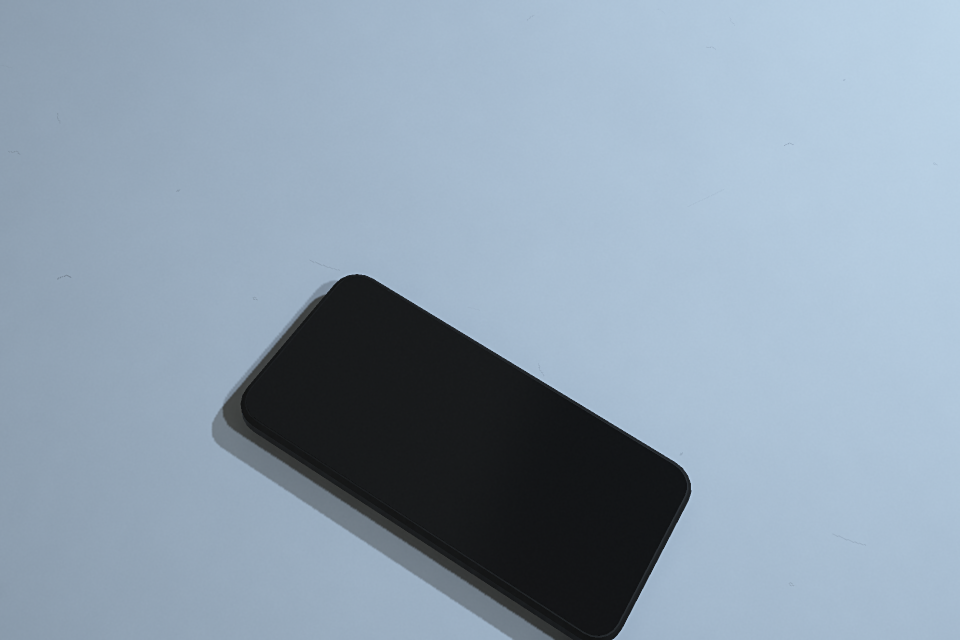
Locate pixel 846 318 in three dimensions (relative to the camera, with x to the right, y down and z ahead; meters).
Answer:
(0.140, -0.001, 0.376)

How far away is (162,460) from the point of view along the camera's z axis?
12.33 inches

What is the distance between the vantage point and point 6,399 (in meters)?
0.316

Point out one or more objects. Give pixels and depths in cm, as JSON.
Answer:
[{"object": "phone", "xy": [471, 456], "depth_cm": 31.9}]

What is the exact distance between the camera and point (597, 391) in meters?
0.346

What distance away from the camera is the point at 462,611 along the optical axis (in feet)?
0.993

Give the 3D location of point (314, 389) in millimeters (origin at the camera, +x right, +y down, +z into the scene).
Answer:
(-54, 23, 323)

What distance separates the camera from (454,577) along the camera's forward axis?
1.009 ft

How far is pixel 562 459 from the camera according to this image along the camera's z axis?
323 millimetres

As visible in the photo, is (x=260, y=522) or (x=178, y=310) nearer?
(x=260, y=522)

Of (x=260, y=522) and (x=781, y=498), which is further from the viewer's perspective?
(x=781, y=498)

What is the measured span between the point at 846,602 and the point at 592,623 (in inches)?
3.47

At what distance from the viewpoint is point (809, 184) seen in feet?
1.331

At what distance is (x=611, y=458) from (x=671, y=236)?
102mm

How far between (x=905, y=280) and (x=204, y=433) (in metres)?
0.271

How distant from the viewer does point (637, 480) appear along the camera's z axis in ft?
1.059

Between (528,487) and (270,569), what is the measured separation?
8.4 centimetres

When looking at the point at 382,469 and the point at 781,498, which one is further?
the point at 781,498
